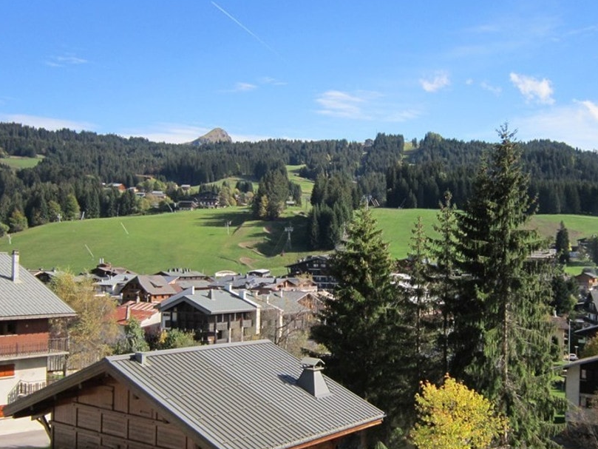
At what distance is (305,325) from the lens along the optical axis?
49932 millimetres

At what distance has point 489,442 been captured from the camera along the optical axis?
22922 mm

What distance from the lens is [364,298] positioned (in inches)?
1145

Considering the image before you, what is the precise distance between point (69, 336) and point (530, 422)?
3013 centimetres

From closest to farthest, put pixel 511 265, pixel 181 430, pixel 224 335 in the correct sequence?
1. pixel 181 430
2. pixel 511 265
3. pixel 224 335

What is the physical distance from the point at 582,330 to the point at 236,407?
188ft

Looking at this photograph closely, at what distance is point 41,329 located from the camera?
32.1 m

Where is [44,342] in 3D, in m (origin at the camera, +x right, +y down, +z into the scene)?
(-12.75, 5.95, 32.06)

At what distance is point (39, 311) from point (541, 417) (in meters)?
24.0

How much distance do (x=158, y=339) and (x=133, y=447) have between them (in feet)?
103

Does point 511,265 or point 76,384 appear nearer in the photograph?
point 76,384

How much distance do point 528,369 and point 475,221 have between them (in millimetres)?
6659

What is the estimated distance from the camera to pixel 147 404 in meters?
17.2

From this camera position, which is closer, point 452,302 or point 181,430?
point 181,430

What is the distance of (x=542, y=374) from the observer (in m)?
26.1

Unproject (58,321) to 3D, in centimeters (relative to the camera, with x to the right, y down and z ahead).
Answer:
(-1683, 683, 4468)

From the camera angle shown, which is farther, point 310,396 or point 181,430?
point 310,396

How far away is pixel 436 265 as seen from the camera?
1138 inches

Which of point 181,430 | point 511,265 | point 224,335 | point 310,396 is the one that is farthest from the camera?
point 224,335

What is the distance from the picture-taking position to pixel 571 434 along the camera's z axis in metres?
37.8

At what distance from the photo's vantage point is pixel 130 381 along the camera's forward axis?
16.5m

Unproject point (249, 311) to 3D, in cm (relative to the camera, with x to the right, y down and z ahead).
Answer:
(-466, 824, 5958)

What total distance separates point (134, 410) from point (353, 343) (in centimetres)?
1354
